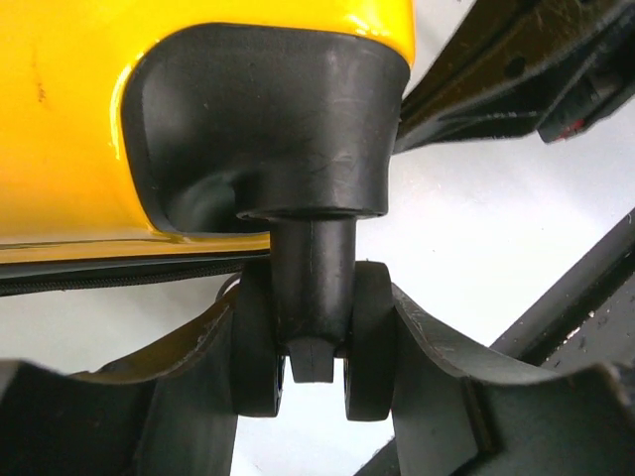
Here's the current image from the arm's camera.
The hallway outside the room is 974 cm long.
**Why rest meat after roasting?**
Resting lets the juices settle back through the meat, so less runs out when it is cut.

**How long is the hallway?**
The hallway is 974 cm long.

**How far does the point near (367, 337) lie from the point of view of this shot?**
The point near (367, 337) sits about 4.4 in away.

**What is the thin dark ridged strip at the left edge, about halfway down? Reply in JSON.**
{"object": "zipper"}

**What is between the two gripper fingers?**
A black, rounded upright part is between the gripper fingers.

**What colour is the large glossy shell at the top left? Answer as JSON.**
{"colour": "yellow"}

